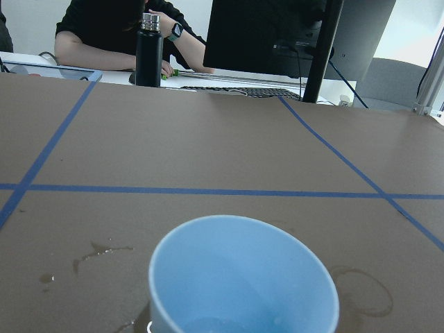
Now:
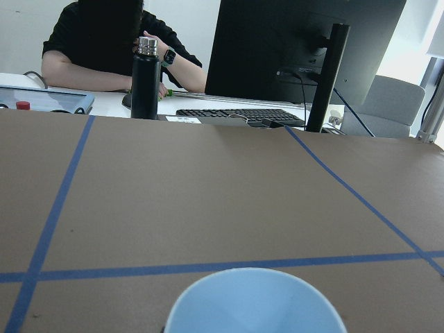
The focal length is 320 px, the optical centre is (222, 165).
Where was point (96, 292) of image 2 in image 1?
[76, 200]
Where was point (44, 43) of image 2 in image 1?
[57, 24]
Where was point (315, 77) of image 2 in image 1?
[311, 51]
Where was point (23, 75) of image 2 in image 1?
[38, 56]
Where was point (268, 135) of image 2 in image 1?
[260, 102]
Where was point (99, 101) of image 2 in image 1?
[107, 78]
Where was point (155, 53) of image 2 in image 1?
[157, 29]
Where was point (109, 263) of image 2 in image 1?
[90, 182]
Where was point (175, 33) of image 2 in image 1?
[182, 15]
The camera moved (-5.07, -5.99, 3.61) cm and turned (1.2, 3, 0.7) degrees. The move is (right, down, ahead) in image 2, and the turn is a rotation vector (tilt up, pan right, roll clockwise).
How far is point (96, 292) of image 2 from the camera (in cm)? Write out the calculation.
In image 1: (76, 200)
Lens distortion: small
With the camera's turn undone = (76, 200) rotated by (-1.2, -3, -0.7) degrees = (55, 210)
Shift in y = 210 - 292 = -82 px
Pixels from centre = 210 - 165 = 45 px
Depth = (focal length * move down - pixels from centre * move ahead) / shift = (320 * (-5.99) - 45 * 3.61) / (-82) = (-1916.8 - 162.45) / (-82) = -2079.25 / (-82) = 25.4 cm
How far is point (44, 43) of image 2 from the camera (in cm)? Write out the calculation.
In image 1: (57, 24)
Lens distortion: small
With the camera's turn undone = (57, 24) rotated by (-1.2, -3, -0.7) degrees = (35, 30)
Shift in y = 30 - 43 = -13 px
Pixels from centre = 30 - 165 = -135 px
Depth = (focal length * move down - pixels from centre * move ahead) / shift = (320 * (-5.99) - (-135) * 3.61) / (-13) = (-1916.8 - (-487.35)) / (-13) = -1429.45 / (-13) = 110.0 cm
